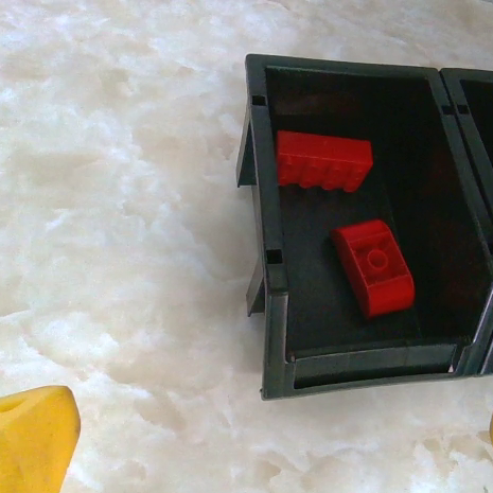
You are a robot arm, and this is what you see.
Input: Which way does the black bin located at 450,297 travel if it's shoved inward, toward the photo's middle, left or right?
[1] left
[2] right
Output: 1
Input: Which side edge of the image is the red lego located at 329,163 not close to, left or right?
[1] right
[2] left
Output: 2
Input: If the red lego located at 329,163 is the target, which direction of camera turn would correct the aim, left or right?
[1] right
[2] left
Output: 1
